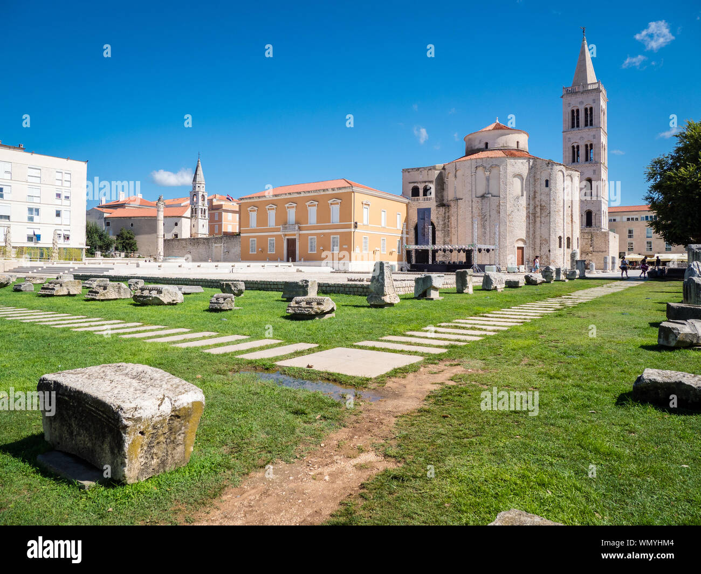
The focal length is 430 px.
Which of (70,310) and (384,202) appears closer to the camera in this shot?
(70,310)

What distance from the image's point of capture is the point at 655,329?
7891mm

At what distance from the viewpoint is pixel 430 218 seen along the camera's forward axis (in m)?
50.0

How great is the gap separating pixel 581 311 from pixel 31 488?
1163 cm

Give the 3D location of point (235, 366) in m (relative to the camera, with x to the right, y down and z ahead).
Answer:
(-1.44, 1.00, 5.39)

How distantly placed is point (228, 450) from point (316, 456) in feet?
2.05

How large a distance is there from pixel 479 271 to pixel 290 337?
32.4 meters

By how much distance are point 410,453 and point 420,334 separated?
15.6 feet

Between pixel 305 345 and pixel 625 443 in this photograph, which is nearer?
pixel 625 443

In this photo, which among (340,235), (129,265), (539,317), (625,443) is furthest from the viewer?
(340,235)

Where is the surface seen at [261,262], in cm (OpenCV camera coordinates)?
(-960, -261, 4650)

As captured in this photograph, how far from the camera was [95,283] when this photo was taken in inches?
551

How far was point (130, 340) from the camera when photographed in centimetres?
695

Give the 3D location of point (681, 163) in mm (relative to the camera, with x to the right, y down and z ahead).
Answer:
(21503, -8026, 28094)

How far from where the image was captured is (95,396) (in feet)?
8.45

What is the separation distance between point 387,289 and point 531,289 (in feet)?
34.9

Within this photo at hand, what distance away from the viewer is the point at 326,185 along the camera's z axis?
151 feet

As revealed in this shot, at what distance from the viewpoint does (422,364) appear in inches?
222

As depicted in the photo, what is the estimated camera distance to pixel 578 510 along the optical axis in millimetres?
2246

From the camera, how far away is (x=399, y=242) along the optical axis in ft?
161

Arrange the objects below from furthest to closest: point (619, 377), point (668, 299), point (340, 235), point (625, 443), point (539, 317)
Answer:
point (340, 235) > point (668, 299) > point (539, 317) > point (619, 377) > point (625, 443)

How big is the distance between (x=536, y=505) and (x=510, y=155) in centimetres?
4808

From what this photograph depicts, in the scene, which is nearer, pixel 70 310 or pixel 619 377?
pixel 619 377
